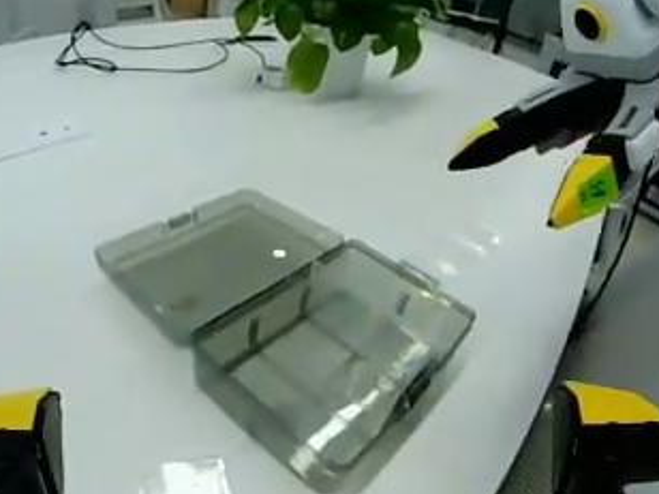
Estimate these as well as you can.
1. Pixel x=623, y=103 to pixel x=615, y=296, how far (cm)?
22.8 cm
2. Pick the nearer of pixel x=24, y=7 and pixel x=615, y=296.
Pixel x=615, y=296
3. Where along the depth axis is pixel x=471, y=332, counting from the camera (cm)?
35.5 cm
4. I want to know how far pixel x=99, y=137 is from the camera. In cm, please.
49.5 cm
